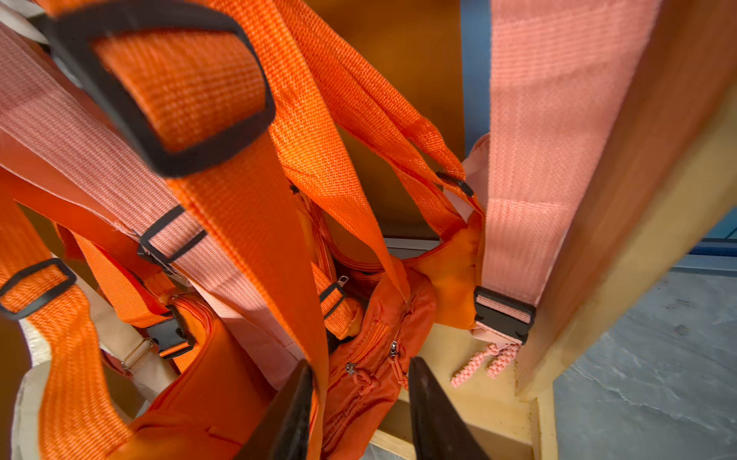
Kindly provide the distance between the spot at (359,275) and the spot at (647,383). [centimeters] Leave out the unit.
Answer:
36.2
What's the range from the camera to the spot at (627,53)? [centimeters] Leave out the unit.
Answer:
7.2
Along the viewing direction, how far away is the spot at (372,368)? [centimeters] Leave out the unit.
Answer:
26.8
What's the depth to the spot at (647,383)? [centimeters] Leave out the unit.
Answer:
30.6
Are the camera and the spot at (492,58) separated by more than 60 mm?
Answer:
yep
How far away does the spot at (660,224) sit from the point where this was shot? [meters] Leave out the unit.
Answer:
0.079
